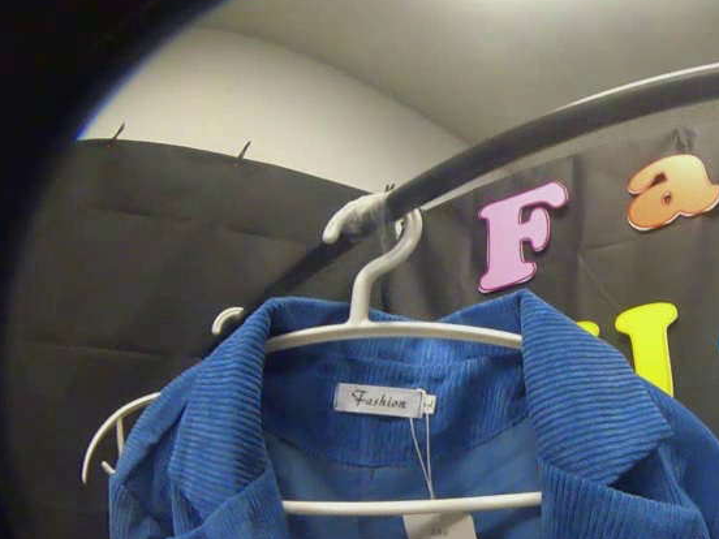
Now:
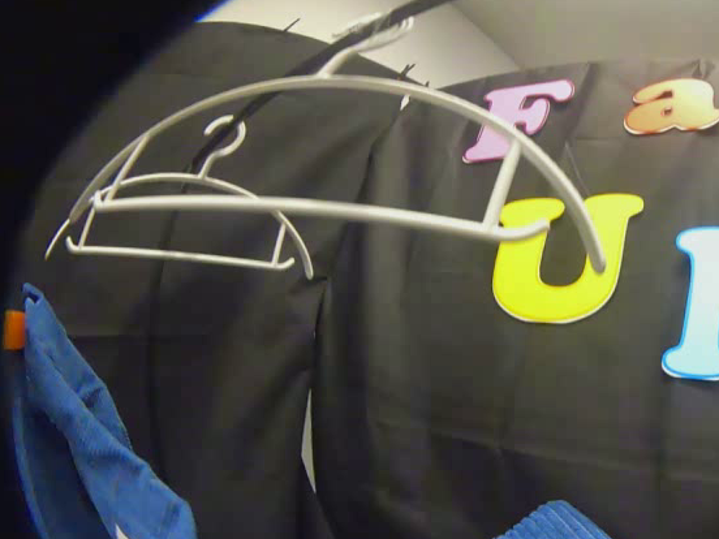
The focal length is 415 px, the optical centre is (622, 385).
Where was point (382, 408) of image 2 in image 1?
out of view
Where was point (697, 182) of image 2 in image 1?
out of view
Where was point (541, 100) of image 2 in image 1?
[538, 210]
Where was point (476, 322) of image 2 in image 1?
hidden
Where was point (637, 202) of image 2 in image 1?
[669, 309]
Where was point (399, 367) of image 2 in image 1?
hidden
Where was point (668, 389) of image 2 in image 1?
out of view
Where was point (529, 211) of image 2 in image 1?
hidden
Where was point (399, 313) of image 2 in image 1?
hidden
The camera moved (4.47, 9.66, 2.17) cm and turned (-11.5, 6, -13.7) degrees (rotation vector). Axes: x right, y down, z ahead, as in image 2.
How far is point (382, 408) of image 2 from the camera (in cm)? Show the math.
In image 1: out of view, so can't triangulate
Depth by eye ≈ 81.4 cm
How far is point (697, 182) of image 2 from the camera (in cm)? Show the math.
In image 1: out of view, so can't triangulate
Depth by eye ≈ 73.2 cm
